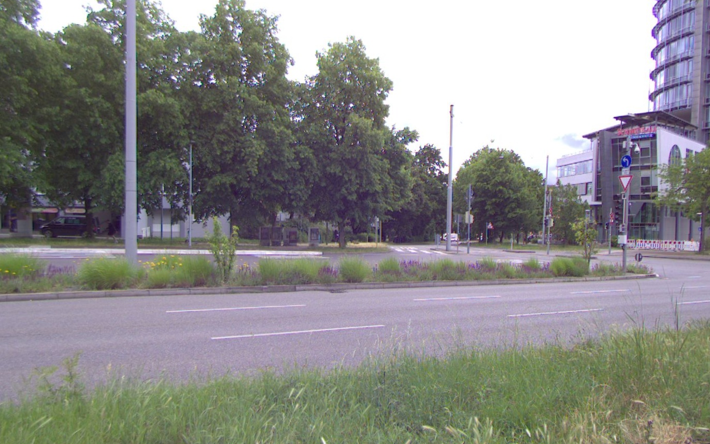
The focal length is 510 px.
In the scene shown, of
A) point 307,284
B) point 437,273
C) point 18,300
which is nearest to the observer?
point 18,300

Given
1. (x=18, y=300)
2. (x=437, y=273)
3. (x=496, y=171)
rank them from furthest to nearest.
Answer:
(x=496, y=171)
(x=437, y=273)
(x=18, y=300)

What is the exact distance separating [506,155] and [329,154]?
45.6 metres

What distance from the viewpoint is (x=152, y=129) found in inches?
1239

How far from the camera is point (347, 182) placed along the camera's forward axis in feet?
111

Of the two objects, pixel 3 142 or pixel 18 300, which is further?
pixel 3 142

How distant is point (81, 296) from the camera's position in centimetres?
1159

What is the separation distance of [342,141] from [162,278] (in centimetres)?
2094

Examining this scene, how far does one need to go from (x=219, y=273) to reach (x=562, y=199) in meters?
50.4

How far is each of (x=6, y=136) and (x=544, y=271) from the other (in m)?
27.4

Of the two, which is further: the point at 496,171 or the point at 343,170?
the point at 496,171

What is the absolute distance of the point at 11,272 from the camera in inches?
476

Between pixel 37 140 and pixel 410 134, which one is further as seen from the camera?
pixel 410 134

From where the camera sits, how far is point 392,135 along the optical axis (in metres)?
36.0

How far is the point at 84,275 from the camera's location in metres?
12.7

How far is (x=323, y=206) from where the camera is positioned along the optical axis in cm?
4015

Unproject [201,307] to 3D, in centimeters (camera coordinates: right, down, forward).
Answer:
(-306, 164, 1006)

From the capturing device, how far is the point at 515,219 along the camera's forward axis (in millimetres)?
62315

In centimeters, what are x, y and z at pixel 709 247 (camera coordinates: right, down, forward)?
(3521, 242, 5152)

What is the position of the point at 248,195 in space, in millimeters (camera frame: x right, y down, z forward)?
(-6943, -1622, 33148)

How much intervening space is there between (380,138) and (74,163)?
1827 centimetres

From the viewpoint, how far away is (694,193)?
51.3 m

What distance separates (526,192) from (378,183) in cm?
3352
